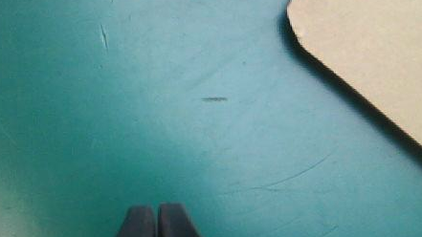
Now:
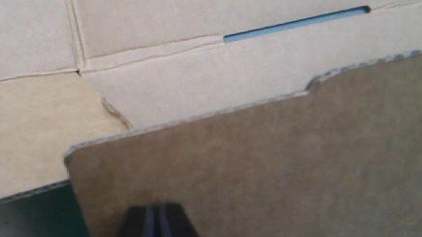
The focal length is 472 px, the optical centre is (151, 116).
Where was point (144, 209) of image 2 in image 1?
on the gripper
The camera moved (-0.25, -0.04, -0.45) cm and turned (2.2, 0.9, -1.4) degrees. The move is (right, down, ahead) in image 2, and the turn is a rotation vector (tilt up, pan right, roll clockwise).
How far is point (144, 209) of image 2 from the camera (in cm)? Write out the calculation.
Same point in image 1: it moves with the camera, so can't triangulate
Estimated depth ≈ 11.2 cm
